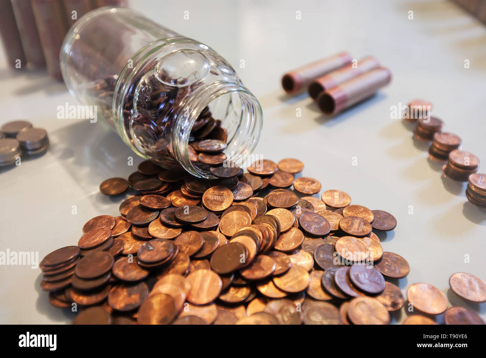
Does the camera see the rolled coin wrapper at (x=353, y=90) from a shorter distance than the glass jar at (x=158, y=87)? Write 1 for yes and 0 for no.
0
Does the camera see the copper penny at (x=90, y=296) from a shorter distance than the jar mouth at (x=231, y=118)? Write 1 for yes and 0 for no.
1
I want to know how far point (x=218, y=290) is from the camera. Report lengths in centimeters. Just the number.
27.7
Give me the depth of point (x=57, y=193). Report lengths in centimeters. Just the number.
34.0
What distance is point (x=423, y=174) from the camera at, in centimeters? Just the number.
35.9
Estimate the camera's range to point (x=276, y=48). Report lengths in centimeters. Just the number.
50.6
